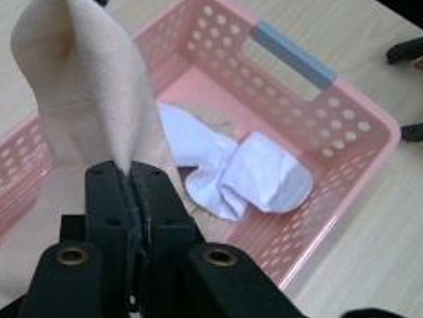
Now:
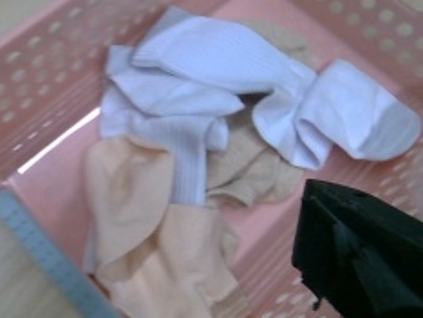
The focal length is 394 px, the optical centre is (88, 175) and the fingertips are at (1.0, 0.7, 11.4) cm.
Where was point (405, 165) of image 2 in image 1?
[299, 216]
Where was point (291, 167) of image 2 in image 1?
[219, 219]
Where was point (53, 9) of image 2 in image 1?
[33, 119]
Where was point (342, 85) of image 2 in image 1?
[256, 154]
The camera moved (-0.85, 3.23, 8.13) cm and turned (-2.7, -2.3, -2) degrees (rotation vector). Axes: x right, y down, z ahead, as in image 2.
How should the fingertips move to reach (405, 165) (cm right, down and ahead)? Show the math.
Match in image 1: (299, 216)
Lens distortion: small
Without the rotation = (299, 216) rotated by (2.7, 2.3, 2) degrees = (318, 206)
Parallax in x = 318 - 405 = -87 px
Pixels from centre = 318 - 88 = 230 px
Depth = (focal length * move right - pixels from centre * move ahead) / parallax = (394 * (-0.85) - 230 * 8.13) / (-87) = (-334.9 - 1869.9) / (-87) = -2204.8 / (-87) = 25.3 cm
Right of the camera ≈ 20.6 cm
Down from the camera ≈ -0.7 cm
From the fingertips = (right, down, depth) - fingertips = (20.6, -0.7, 25.3) - (1.0, 0.7, 11.4) = (19.6, -1.4, 13.9) cm
Would the fingertips close on that exact spot? no
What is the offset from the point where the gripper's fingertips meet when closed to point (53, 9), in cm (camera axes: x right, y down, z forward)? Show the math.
Match in image 1: (33, 119)
Lens distortion: small
Without the rotation = (33, 119) rotated by (2.7, 2.3, 2) degrees = (51, 99)
Parallax in y = 99 - 9 = 90 px
Pixels from centre = 99 - 175 = -76 px
Depth = (focal length * move down - pixels from centre * move ahead) / parallax = (394 * 3.23 - (-76) * 8.13) / 90 = (1272.62 - (-617.88)) / 90 = 1890.5 / 90 = 21.0 cm
Right of the camera = (x - centre x) * depth / focal length = (53 - 88) * 21.0 / 394 = -1.9 cm
Down from the camera = (y - centre y) * depth / focal length = (9 - 175) * 21.0 / 394 = -8.8 cm
From the fingertips = (right, down, depth) - fingertips = (-1.9, -8.8, 21.0) - (1.0, 0.7, 11.4) = (-2.9, -9.5, 9.6) cm
Would the fingertips close on that exact spot? no
